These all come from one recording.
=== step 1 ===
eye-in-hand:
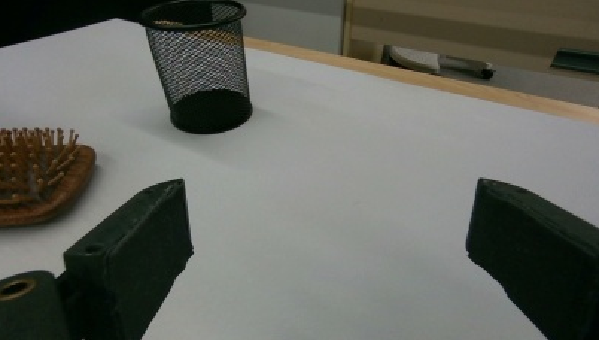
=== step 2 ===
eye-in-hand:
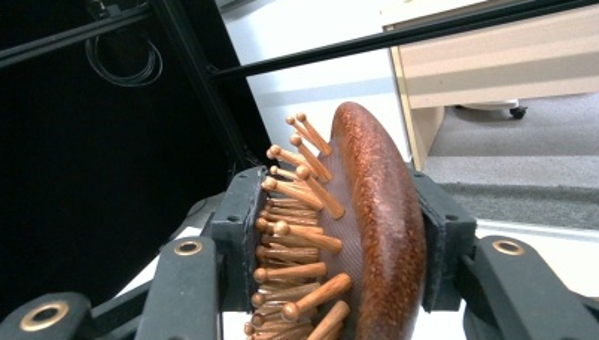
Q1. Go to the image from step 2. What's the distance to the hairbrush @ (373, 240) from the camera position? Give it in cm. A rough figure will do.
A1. 7

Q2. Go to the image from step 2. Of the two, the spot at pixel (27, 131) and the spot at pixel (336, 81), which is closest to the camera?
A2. spot at pixel (27, 131)

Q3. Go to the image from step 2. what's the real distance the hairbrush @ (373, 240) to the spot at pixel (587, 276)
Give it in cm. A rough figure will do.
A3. 35

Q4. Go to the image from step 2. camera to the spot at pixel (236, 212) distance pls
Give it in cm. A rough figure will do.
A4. 8

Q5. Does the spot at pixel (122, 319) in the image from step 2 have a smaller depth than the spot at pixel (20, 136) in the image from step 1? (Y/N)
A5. Y.

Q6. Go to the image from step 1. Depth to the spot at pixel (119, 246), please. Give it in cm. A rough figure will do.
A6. 6

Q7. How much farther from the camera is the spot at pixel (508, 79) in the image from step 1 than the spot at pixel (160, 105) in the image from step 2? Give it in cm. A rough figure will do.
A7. 44

